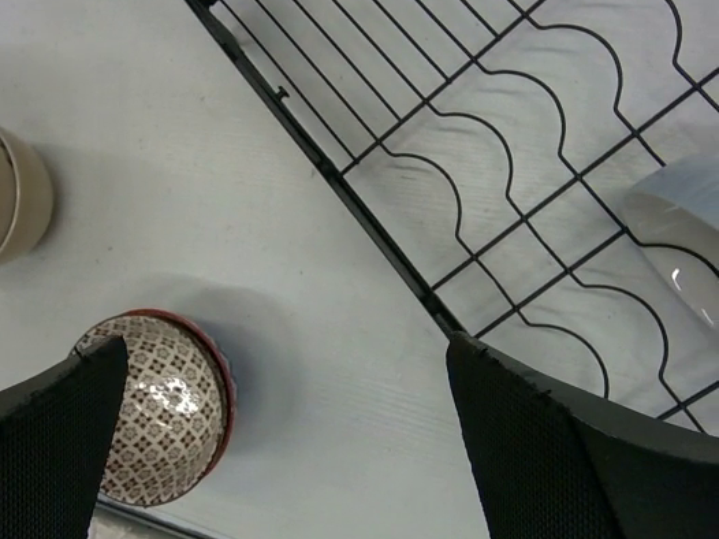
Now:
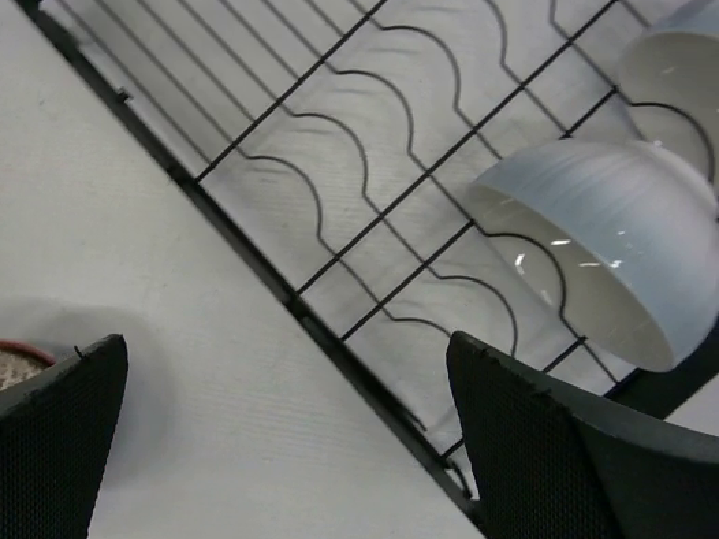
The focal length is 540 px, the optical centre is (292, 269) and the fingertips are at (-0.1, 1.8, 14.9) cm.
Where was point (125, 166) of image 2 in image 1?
[272, 158]
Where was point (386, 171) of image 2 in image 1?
[532, 174]
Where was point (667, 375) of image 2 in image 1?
out of view
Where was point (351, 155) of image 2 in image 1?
[496, 155]
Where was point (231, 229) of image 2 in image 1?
[370, 222]
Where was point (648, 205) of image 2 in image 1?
out of view
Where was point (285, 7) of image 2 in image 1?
[438, 8]
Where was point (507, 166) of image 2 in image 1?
[672, 172]
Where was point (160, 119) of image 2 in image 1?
[310, 116]
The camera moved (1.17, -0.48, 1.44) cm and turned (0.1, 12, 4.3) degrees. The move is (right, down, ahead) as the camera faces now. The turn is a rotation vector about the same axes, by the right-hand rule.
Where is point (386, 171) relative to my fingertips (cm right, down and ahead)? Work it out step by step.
Same point in image 1: (532, 174)
Lens distortion: small, but the point shifts too little to triangulate reliably
Estimated depth ≈ 32.1 cm
Right of the camera = (x − centre x) × depth ÷ focal length = (386 − 292) × 32.1 ÷ 540 = 5.6 cm
Down from the camera = (y − centre y) × depth ÷ focal length = (171 − 269) × 32.1 ÷ 540 = -5.8 cm
From the fingertips = (right, down, depth) − fingertips = (5.6, -5.8, 32.1) − (-0.1, 1.8, 14.9) = (5.7, -7.6, 17.2) cm
Between the fingers? no
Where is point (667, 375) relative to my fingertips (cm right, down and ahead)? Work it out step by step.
Same point in image 1: out of view, so can't triangulate
Estimated depth ≈ 29.3 cm
Right of the camera ≈ 20.7 cm
Down from the camera ≈ 5.8 cm
From the fingertips = (right, down, depth) − fingertips = (20.7, 5.8, 29.3) − (-0.1, 1.8, 14.9) = (20.8, 4.0, 14.4) cm
Between the fingers? no
